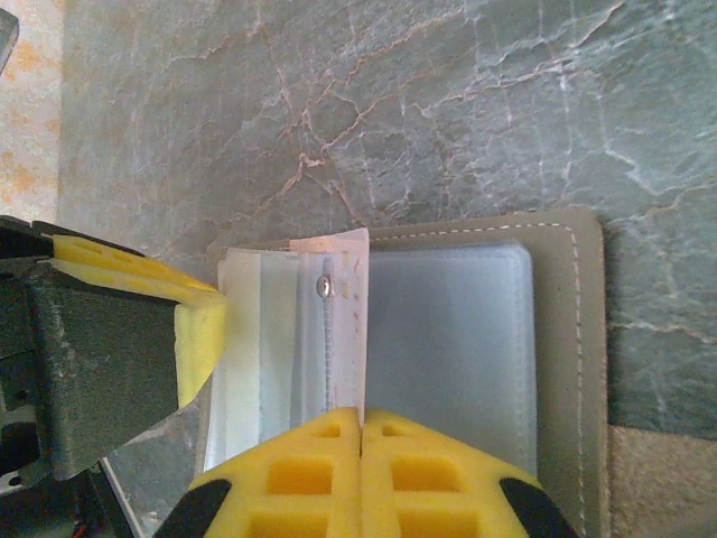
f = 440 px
Input: Can you see whether the point at (206,419) or the point at (687,351) is farther from the camera?
[a] the point at (687,351) [b] the point at (206,419)
Output: [b] the point at (206,419)
Input: Work out how far the point at (134,309) is from the camera's viewpoint.
[a] 0.120 m [b] 0.080 m
Output: [a] 0.120 m
Input: Camera distance of the point at (304,448)?
[a] 0.037 m [b] 0.073 m [c] 0.145 m
Output: [b] 0.073 m
